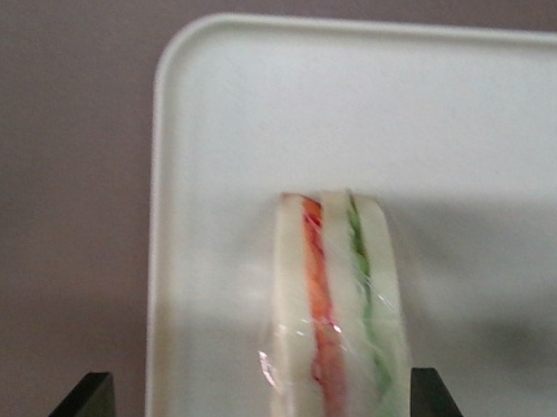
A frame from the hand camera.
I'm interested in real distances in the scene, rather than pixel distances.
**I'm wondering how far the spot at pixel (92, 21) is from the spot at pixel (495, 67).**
Looks like 187 millimeters.

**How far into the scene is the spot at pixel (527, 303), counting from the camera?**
It's roughly 229 millimeters from the lens.

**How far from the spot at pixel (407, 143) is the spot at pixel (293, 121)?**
Close to 53 millimeters.

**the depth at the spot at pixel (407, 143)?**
It's roughly 225 millimeters from the lens.

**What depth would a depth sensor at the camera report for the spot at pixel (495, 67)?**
It's about 213 millimeters away.

